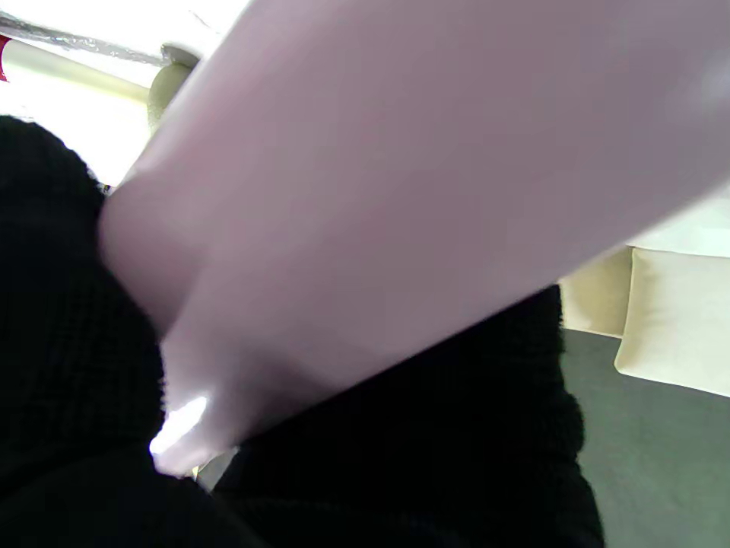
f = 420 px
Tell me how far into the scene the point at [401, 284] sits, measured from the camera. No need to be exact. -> 67 mm
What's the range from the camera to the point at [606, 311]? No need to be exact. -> 530 mm
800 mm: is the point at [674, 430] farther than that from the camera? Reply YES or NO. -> NO
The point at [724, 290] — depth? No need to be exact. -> 459 mm
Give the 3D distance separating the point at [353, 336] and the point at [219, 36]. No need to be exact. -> 246 mm
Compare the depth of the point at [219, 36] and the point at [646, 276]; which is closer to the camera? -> the point at [219, 36]
